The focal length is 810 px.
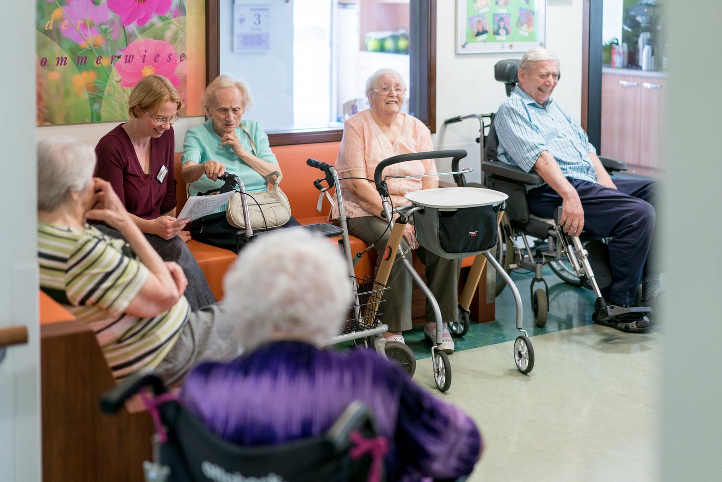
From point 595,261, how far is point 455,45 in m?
1.65

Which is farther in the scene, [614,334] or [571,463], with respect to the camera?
[614,334]

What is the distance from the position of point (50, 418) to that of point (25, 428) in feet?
0.21

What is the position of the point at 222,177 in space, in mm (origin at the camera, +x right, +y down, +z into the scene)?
(-603, -277, 3518)

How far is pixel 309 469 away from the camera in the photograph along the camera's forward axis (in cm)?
126

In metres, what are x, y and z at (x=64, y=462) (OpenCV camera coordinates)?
(-0.70, 0.52, 1.92)

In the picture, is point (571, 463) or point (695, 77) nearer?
point (695, 77)

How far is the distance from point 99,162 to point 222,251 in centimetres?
69

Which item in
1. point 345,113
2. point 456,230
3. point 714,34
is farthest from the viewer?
point 345,113

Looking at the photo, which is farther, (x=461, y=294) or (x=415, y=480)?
(x=461, y=294)

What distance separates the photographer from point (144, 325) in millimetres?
2096

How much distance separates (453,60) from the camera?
5016 millimetres

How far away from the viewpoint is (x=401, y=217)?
3.44 metres

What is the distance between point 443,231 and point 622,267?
48.8 inches

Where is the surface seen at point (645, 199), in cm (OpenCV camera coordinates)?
(156, -23, 443)

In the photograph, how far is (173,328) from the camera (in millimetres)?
2158

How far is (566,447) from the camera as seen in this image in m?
2.93

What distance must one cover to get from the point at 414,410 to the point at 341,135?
131 inches

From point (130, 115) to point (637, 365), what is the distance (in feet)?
8.15

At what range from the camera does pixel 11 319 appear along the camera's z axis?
1.81 m

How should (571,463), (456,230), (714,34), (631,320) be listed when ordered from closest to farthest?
(714,34)
(571,463)
(456,230)
(631,320)

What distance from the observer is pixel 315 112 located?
15.8ft

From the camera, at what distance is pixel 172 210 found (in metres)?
3.62
